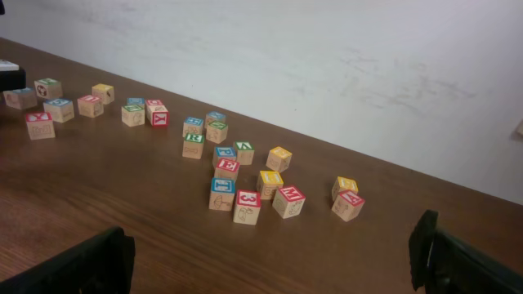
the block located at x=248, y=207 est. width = 1.2 inches
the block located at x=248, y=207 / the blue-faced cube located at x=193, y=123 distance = 8.8 inches
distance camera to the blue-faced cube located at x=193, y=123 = 19.1 inches
